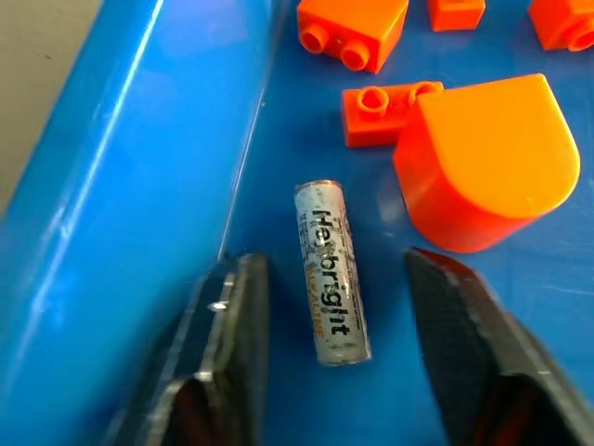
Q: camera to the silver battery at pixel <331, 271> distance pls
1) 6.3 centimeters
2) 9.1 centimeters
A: 2
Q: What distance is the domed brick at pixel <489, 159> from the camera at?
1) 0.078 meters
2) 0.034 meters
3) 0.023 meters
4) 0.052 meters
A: 1
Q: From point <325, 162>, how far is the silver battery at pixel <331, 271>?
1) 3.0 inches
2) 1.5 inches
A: 2
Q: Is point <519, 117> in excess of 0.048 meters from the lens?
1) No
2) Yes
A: 2
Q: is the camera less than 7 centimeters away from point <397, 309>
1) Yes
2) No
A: 2
